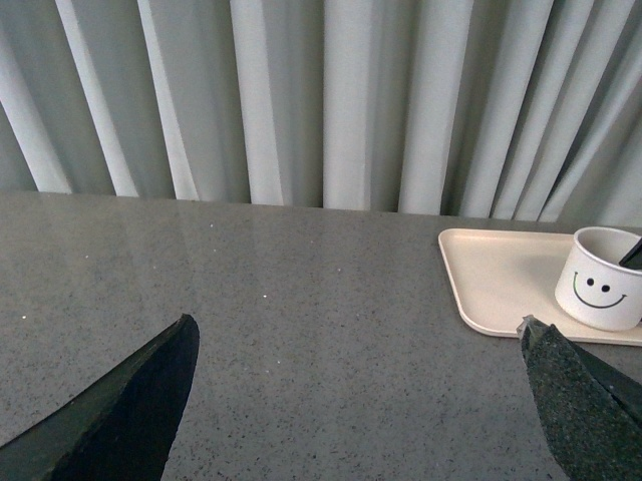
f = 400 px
measured depth of the point at (x=554, y=450)	3.4 inches.
farther object (the point at (x=79, y=337) | the point at (x=488, y=390))	The point at (x=79, y=337).
distant one of the point at (x=326, y=395), the point at (x=434, y=289)	The point at (x=434, y=289).
camera proximity the point at (x=249, y=452) vs the point at (x=390, y=150)	The point at (x=249, y=452).
